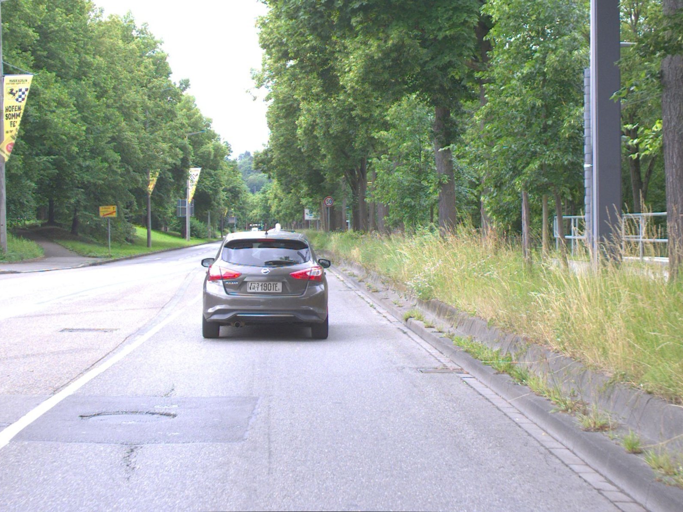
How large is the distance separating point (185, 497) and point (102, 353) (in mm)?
9774

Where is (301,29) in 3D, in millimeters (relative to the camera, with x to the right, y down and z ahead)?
(-892, -5052, 32769)

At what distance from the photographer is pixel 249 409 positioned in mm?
12446

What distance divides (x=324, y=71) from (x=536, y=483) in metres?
32.8

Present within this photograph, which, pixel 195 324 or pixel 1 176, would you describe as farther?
pixel 1 176

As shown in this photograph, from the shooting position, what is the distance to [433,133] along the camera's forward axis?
48.4 meters

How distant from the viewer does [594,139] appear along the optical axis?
25.1 m

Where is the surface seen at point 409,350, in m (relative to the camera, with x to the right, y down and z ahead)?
(0.87, 1.21, 18.84)

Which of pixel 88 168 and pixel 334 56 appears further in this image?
pixel 88 168

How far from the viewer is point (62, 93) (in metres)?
64.1

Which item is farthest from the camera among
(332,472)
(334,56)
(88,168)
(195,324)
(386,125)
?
(88,168)

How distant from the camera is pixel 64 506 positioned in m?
8.03

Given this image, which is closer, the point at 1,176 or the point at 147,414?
the point at 147,414

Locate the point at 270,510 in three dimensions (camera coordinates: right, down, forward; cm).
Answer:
(-39, 139, 807)

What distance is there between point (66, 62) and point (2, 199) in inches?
594

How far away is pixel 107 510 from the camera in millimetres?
7976

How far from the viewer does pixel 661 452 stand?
30.7 feet

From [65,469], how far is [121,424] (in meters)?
2.49

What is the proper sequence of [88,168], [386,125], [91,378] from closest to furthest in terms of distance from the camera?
[91,378]
[386,125]
[88,168]

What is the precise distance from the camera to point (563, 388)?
11.5 metres

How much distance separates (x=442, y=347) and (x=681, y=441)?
33.6 ft

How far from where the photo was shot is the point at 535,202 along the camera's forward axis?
25.7 m

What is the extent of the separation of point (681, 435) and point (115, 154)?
7217cm
